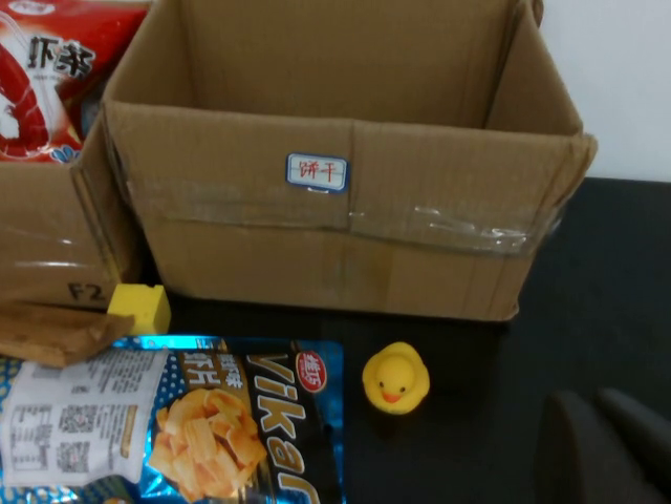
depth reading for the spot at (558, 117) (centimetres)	39.7
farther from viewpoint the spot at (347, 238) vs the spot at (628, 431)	spot at (347, 238)
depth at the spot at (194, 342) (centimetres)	46.9
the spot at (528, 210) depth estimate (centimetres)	39.4
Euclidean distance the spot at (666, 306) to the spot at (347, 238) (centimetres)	28.0
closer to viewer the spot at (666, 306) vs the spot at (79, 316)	spot at (79, 316)
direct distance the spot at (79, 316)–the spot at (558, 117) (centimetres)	34.9
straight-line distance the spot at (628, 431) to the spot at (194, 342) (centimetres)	40.1
